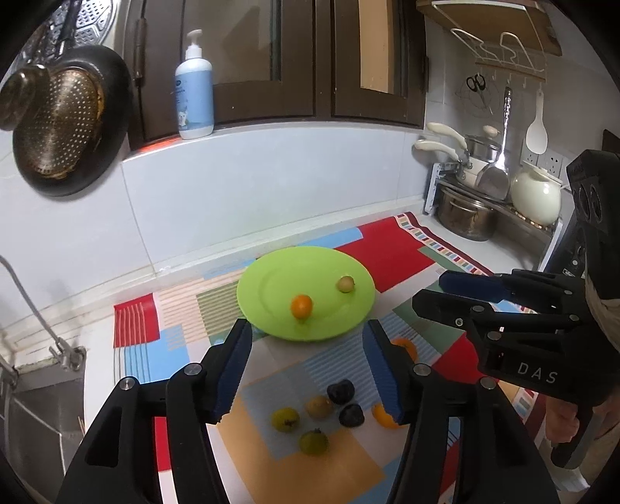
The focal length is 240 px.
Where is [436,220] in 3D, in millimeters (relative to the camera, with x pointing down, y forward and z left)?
(-127, 626, -384)

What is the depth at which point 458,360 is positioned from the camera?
265 millimetres

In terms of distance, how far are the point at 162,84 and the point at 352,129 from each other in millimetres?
364

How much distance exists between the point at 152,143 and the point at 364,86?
47.5 centimetres

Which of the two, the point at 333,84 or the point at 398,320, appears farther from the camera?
the point at 333,84

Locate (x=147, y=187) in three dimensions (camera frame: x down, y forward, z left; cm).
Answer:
(-11.4, 28.6, 23.9)

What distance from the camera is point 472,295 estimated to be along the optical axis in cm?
14.5

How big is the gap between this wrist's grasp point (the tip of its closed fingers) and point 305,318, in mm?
201

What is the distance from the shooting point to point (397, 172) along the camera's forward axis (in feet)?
1.763

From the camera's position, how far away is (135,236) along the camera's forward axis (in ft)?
1.015

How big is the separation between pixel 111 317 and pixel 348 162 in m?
0.553

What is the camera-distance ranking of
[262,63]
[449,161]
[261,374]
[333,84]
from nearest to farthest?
1. [261,374]
2. [262,63]
3. [333,84]
4. [449,161]

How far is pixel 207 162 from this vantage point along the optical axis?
1.046 feet

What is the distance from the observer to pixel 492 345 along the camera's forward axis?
6.9cm

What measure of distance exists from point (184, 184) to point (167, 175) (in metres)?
0.031

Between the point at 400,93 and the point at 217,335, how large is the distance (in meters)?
0.715

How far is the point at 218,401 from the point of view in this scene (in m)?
0.066

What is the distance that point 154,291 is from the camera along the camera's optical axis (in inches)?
13.93

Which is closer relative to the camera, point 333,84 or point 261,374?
point 261,374

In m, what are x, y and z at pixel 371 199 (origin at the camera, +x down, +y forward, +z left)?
(-0.153, 0.540, -0.154)

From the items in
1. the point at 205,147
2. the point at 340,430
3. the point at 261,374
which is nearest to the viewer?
the point at 340,430

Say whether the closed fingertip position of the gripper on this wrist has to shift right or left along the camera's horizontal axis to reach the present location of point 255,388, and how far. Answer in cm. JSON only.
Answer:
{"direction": "left", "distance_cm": 6.1}

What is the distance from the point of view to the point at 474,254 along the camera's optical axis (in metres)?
0.484

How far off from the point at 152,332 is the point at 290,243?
30.3 centimetres

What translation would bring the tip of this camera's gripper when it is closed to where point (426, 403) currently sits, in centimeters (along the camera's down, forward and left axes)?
(0.8, -7.4, -3.7)

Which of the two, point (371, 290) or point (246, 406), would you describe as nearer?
point (246, 406)

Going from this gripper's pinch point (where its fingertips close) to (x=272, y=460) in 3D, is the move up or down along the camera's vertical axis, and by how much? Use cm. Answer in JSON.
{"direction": "down", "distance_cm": 16.6}
